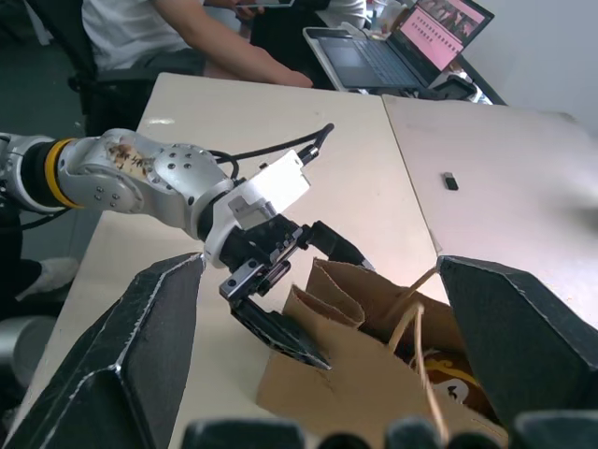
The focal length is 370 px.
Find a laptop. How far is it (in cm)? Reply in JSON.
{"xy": [411, 47], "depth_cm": 103.1}
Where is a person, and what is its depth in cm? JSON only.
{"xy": [188, 36], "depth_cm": 81.0}
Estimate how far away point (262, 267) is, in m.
0.241
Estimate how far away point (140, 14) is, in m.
0.850
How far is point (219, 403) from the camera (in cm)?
28.7
